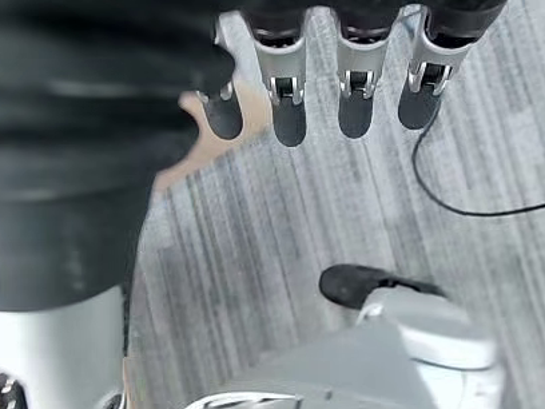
Input: distance camera the spot at pixel (118, 16)
Answer in millimetres. Just the number.
Output: 50
Input: Tell me the distance from the camera to the spot at pixel (12, 195). Answer in millimetres. Just the number.
Output: 51
Input: Give the range difference of the spot at pixel (513, 58) relative to the spot at pixel (32, 402). Answer in millimetres. Just the number.
Output: 513
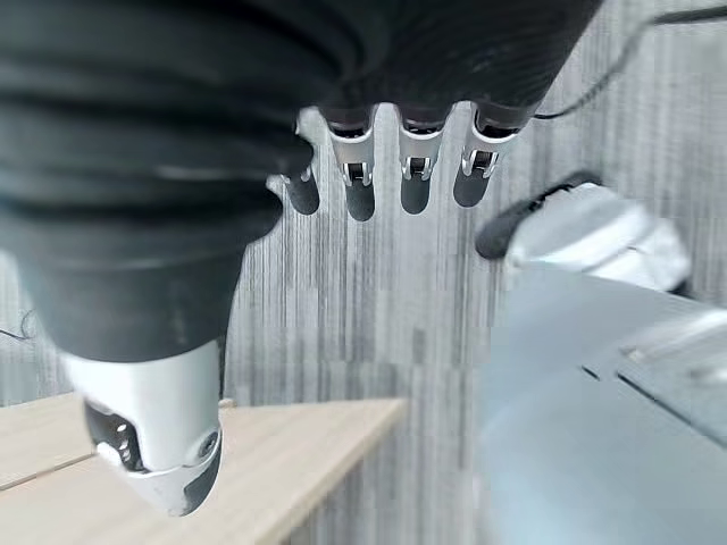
Input: distance camera the spot at pixel (201, 345)
Answer in millimetres. Just the number.
Output: 69
Input: Tell me the distance from the camera to the spot at pixel (486, 212). Answer in millimetres. Just the number.
Output: 583
Input: Give the range difference of the spot at pixel (227, 397) relative to the spot at pixel (610, 17). Answer in millimetres. Just the number.
Output: 314
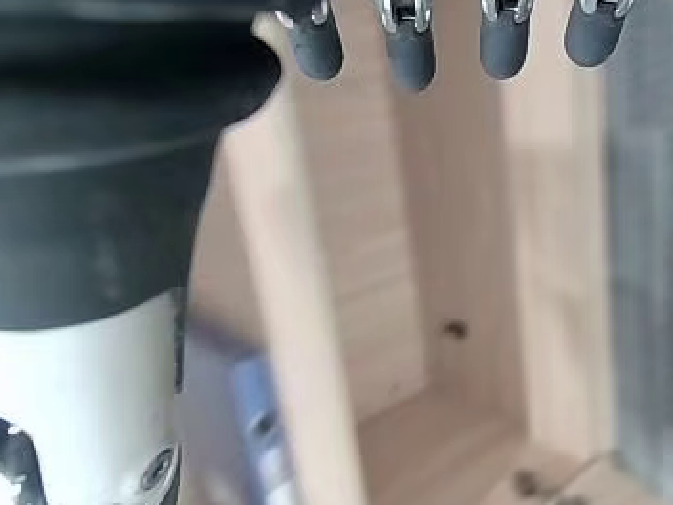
Input: distance camera the spot at pixel (658, 314)
Answer in millimetres. Just the number.
Output: 732
Input: Tell me the distance from the camera to the spot at pixel (2, 307). Answer in millimetres. Just the number.
Output: 64
Input: Give the range difference of the spot at pixel (645, 67) relative to the spot at pixel (94, 496). Answer in millimetres. Just the number.
Output: 573
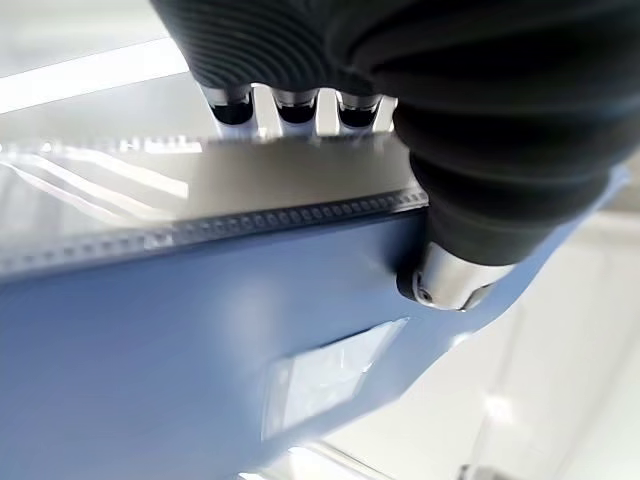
Input: distance camera the spot at pixel (193, 72)
Answer in millimetres. Just the number.
Output: 90
Input: Tell me the distance from the camera to the spot at pixel (399, 143). Answer in millimetres. Just the number.
Output: 120
Input: Give the range difference of the spot at pixel (384, 317) relative to the spot at pixel (282, 251). Answer in millimetres. Just the number.
Output: 50
